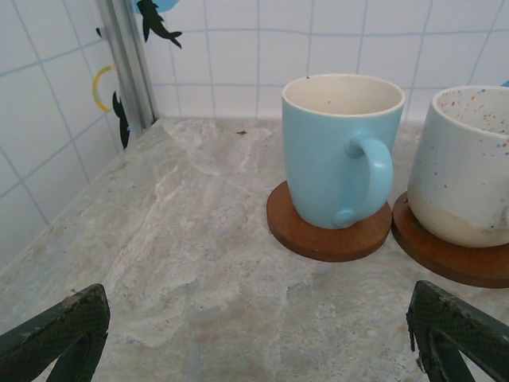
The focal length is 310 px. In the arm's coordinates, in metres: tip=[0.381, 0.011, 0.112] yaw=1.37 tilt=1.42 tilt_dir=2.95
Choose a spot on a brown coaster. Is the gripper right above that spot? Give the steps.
Brown coaster: pixel (475, 267)
Going straight down, the gripper lands: below the image
Gap right in the image: about 0.150 m
Gap up in the image: about 0.089 m
Image right, in the arm's axes = (cos(yaw), sin(yaw)) = (cos(1.37), sin(1.37)) = (0.199, 0.980)
Image up, in the arm's axes = (-sin(yaw), cos(yaw)) = (-0.980, 0.199)
Move = gap right * image right + gap up * image up = 0.150 * (0.199, 0.980) + 0.089 * (-0.980, 0.199) = (-0.057, 0.165) m
Goal = tip + move = (0.381, 0.011) + (-0.057, 0.165) = (0.324, 0.176) m
Length of the move = sqrt((-0.057)^2 + 0.165^2) = 0.175 m
Lined up (within 0.02 m)? 0.175 >= 0.02, so no
